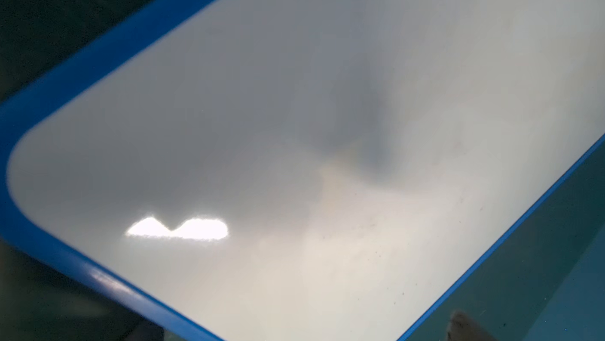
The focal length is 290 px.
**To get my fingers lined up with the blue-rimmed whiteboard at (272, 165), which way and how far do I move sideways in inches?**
0.4 inches left.

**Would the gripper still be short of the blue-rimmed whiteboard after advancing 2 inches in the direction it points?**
No.

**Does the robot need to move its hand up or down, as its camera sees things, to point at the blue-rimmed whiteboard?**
Up.

